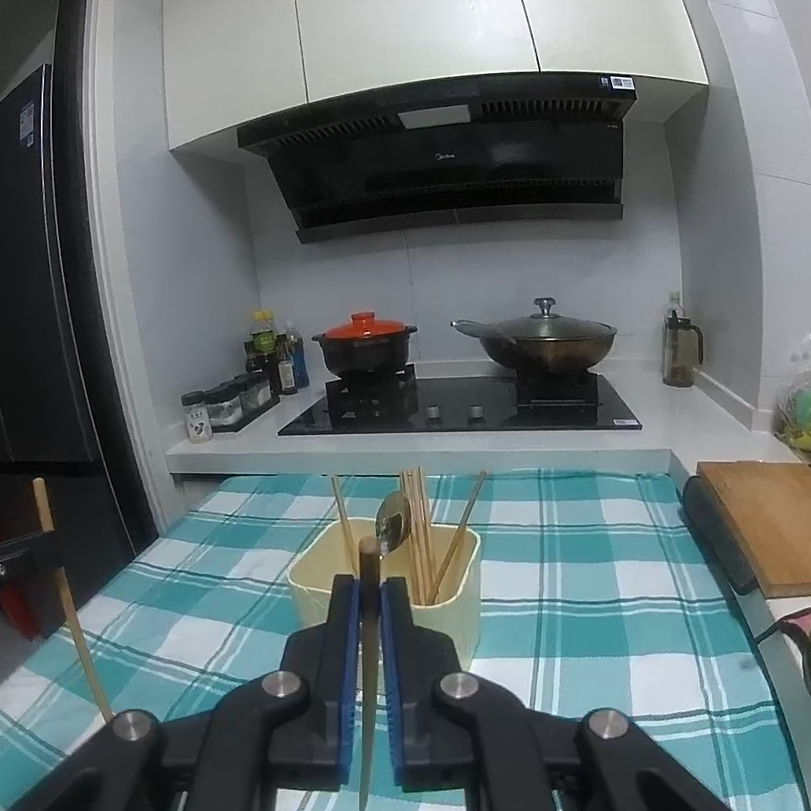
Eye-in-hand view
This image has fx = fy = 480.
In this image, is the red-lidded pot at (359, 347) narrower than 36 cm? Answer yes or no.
Yes
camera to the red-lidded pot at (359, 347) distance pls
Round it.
105 cm
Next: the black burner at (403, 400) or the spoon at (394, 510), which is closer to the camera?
The spoon
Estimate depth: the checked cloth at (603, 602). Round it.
49 cm
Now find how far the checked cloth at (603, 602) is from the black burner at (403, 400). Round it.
70 cm
